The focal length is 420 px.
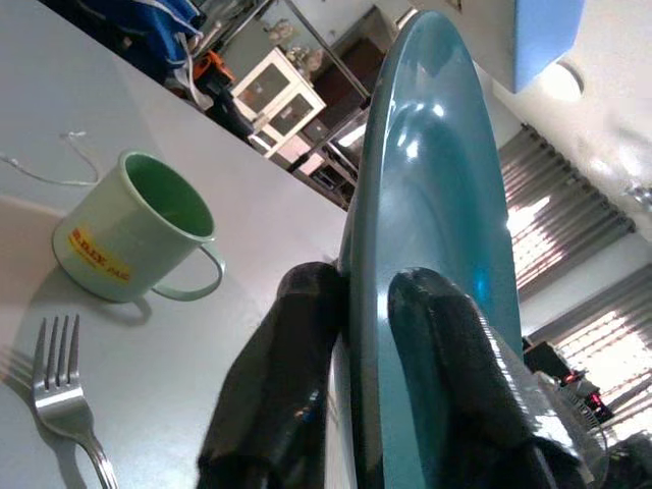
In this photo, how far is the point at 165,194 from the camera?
318mm

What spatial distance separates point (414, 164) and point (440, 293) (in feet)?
0.361

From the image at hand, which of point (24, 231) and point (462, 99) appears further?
point (24, 231)

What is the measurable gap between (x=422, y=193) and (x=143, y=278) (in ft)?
0.676

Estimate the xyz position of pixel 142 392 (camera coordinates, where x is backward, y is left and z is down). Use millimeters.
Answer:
(-262, 120, 94)

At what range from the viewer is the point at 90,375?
23.8 cm

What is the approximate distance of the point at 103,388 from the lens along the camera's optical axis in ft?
0.786

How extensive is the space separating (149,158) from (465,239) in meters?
0.229

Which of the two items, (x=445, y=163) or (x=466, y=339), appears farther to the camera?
(x=445, y=163)

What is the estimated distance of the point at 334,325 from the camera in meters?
0.078

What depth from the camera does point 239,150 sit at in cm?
85.0

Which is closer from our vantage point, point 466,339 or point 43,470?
point 466,339

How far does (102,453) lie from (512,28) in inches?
10.73

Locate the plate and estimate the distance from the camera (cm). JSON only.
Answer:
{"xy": [439, 255], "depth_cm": 19.6}

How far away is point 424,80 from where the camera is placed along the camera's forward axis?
169mm

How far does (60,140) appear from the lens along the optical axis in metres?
0.356

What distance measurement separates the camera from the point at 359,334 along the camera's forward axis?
2.88 inches

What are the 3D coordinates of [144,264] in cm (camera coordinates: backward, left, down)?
(-27.9, 12.6, 1.3)
